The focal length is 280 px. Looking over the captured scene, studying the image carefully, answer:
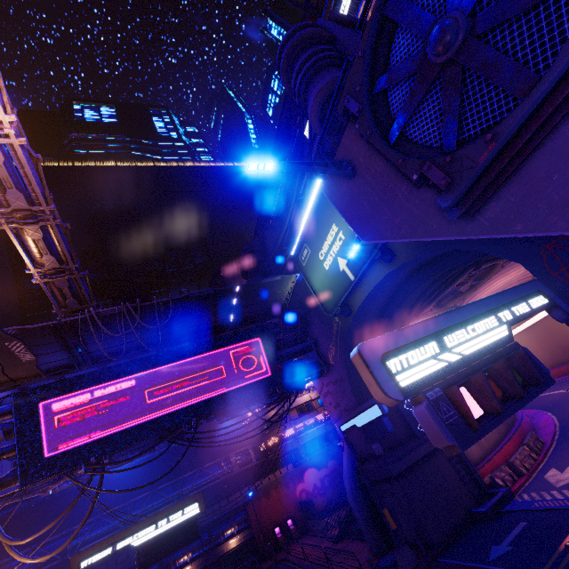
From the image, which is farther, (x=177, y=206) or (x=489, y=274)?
(x=177, y=206)

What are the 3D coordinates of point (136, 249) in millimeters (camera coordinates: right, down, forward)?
(-36942, -8764, 71000)

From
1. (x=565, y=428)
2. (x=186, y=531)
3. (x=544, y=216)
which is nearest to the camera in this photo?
(x=544, y=216)

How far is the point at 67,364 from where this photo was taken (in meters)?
15.3

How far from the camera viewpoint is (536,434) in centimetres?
2356

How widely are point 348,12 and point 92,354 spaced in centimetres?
4030

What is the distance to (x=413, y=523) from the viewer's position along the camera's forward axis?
1580cm

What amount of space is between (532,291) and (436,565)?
1557 cm

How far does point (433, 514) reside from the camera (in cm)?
1564

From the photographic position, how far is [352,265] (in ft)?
52.3

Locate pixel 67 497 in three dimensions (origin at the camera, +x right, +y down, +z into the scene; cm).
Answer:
(-2901, 2842, 3797)

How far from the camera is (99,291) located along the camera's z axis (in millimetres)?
69312

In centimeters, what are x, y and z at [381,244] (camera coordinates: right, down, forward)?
(465, -193, 1359)

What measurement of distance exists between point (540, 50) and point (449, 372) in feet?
15.9

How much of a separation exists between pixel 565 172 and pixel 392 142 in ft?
9.76

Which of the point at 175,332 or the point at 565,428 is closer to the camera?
the point at 175,332

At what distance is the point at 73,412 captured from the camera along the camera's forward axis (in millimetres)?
14688

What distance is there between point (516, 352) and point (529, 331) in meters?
52.5

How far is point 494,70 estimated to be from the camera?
4371mm

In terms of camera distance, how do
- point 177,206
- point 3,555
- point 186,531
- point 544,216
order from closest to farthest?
point 544,216 < point 186,531 < point 3,555 < point 177,206

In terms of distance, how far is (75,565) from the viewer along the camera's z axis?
11367 mm

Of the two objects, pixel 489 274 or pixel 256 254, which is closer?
pixel 489 274

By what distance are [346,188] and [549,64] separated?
5162mm
